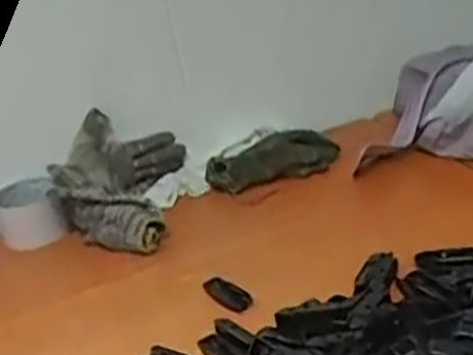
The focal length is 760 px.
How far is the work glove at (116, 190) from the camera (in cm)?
94.6
